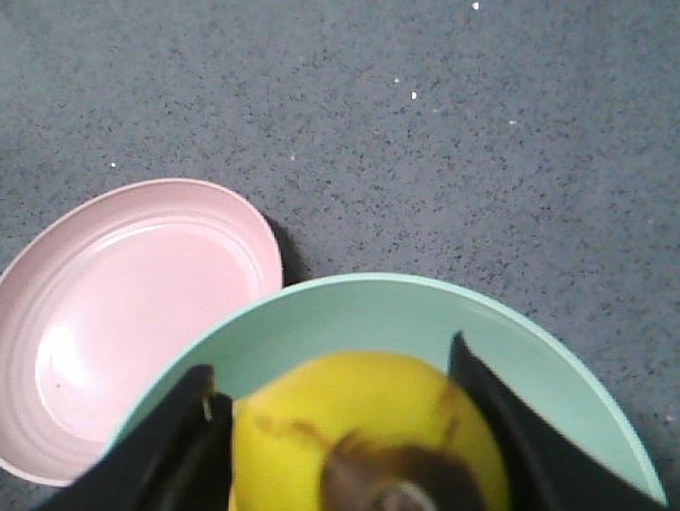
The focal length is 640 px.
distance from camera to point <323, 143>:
45.6 cm
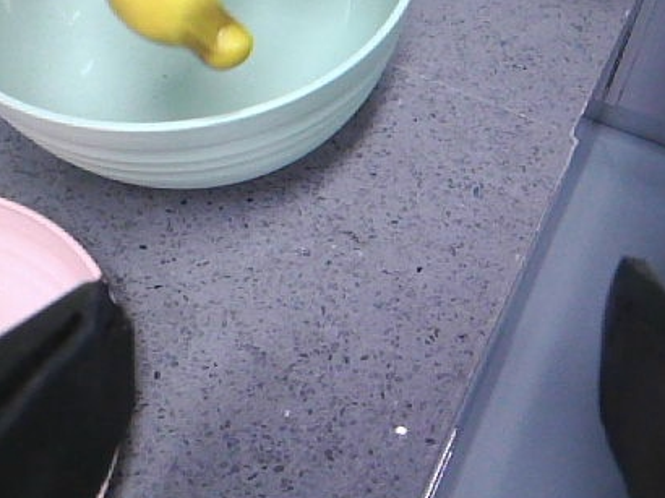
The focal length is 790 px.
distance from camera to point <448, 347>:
32.5 cm
